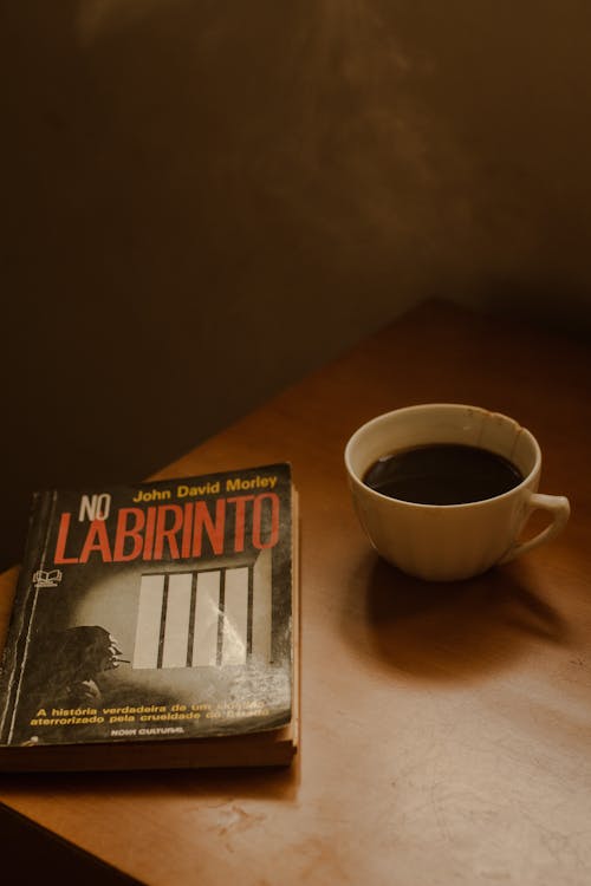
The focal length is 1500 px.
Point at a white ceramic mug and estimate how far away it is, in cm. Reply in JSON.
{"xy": [449, 523], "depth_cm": 68.8}
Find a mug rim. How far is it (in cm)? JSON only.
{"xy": [427, 408], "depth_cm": 75.9}
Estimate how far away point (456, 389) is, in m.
0.886
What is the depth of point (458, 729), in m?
0.656
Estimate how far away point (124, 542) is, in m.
0.744
